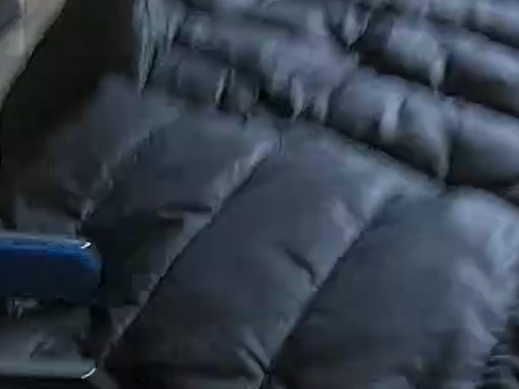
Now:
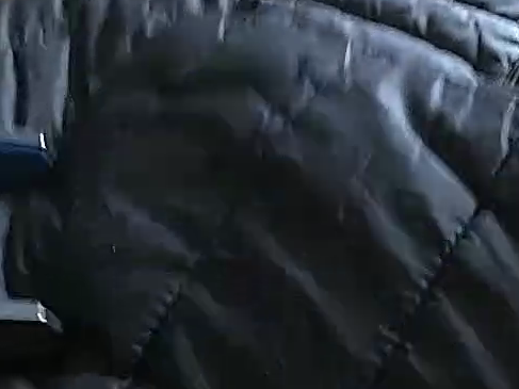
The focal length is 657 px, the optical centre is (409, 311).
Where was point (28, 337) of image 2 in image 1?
moved
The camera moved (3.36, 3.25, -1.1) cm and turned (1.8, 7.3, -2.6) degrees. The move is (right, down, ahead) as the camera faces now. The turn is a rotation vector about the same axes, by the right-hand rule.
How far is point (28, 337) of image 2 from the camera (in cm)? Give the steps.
Same point in image 1: it moved, so can't triangulate
Depth ≈ 14.0 cm
